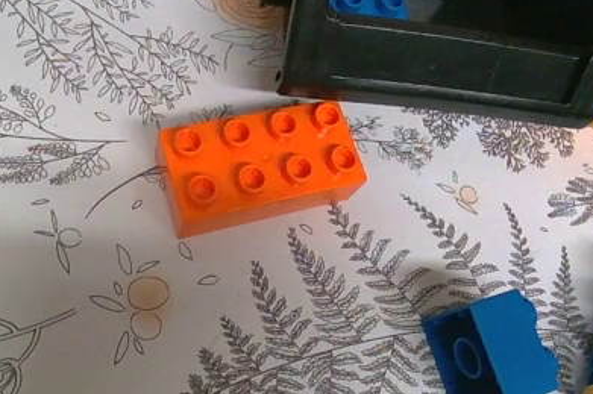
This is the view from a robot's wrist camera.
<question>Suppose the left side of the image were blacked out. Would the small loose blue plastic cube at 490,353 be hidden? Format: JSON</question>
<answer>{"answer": "no"}</answer>
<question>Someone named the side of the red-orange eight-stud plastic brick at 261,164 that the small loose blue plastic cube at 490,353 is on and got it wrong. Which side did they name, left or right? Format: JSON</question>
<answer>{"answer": "left"}</answer>
